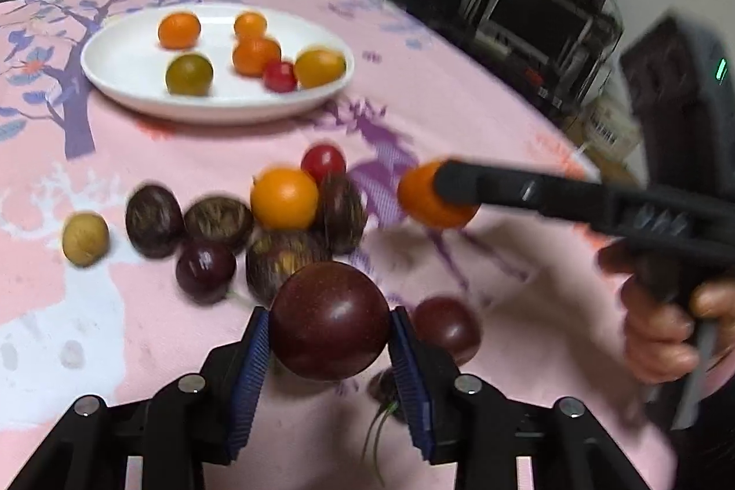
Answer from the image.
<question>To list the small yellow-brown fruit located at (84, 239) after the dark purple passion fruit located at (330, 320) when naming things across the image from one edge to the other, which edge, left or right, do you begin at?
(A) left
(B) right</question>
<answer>B</answer>
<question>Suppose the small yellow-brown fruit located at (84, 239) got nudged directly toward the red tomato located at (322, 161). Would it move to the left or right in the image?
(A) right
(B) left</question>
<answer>A</answer>
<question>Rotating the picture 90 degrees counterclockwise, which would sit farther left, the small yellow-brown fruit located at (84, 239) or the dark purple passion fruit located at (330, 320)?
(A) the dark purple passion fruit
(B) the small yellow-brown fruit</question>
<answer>B</answer>
